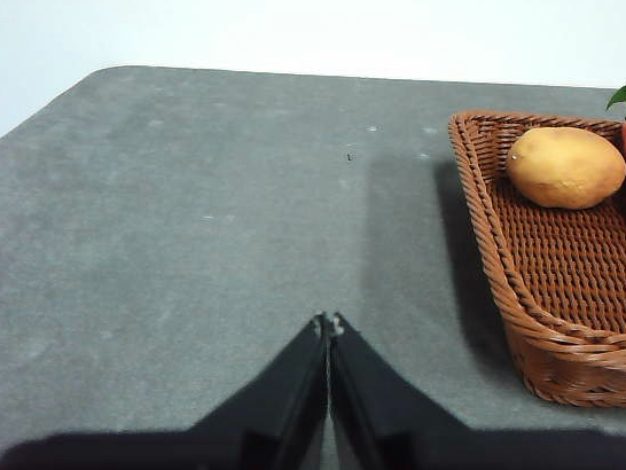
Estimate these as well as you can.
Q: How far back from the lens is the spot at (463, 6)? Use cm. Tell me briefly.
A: Estimated at 66.5 centimeters.
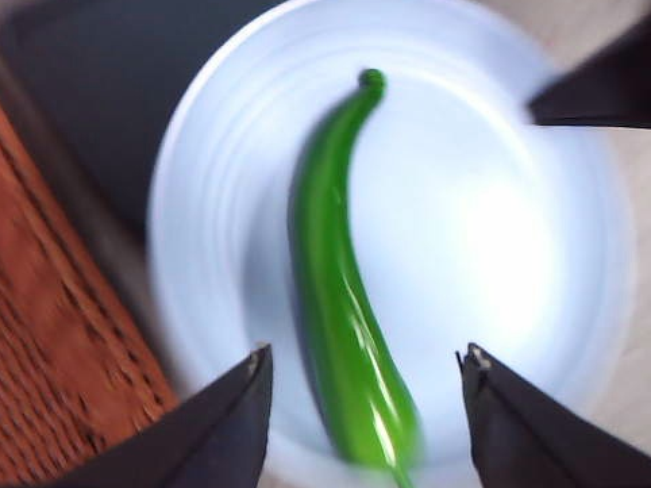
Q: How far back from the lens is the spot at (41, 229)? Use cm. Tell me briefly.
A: Estimated at 27.0 centimeters.
